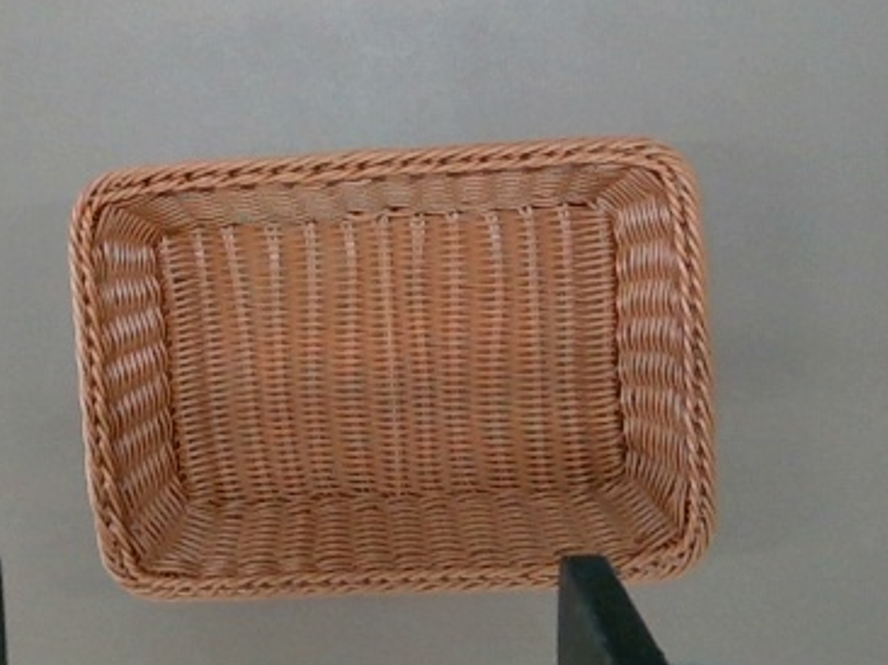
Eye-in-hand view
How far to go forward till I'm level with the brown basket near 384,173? Depth-wise, along the approach, the brown basket near 384,173 lies in front of the fingers by 14.1in.
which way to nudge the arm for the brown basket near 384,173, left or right In this image, the brown basket near 384,173 sits on the gripper's right.
